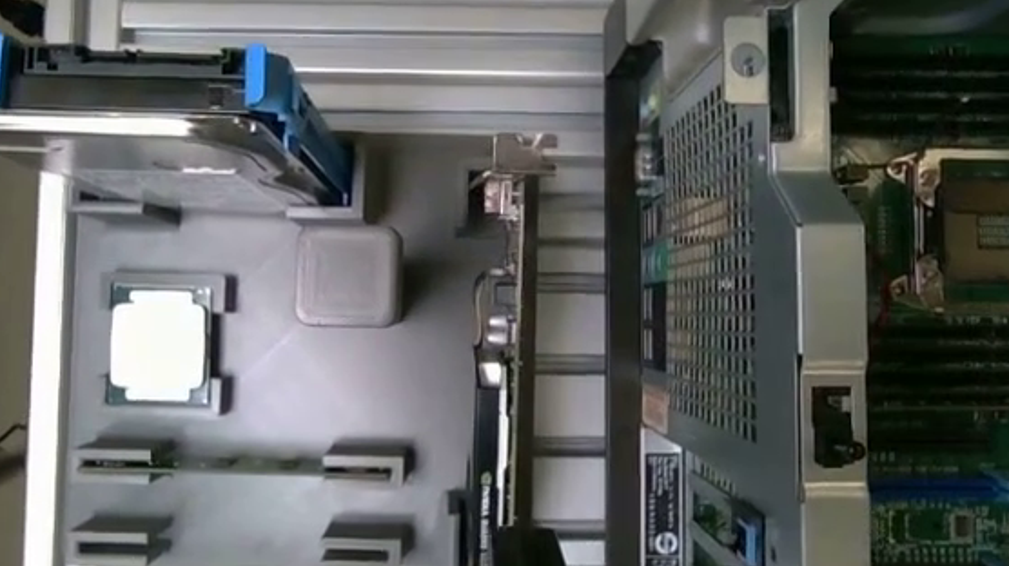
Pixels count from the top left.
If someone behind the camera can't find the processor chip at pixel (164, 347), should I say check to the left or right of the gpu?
left

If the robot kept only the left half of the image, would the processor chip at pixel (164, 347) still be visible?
yes

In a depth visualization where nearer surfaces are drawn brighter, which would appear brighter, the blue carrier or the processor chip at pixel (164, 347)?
the blue carrier

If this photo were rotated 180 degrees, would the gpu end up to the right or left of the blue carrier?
left

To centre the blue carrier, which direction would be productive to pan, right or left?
left

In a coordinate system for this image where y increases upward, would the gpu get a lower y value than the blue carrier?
yes

